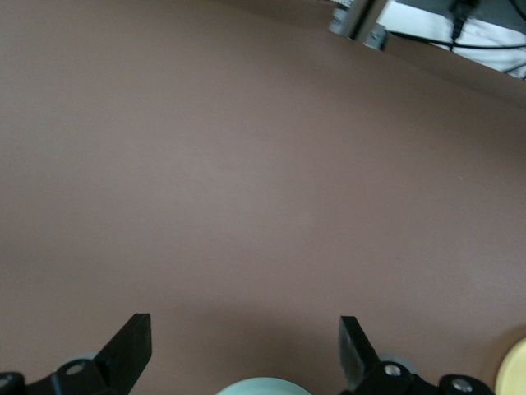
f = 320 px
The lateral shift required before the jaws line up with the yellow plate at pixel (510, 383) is 31 centimeters right.
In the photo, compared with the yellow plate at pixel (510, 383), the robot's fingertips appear higher.
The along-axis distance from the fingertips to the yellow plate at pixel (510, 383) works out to 21 centimeters.
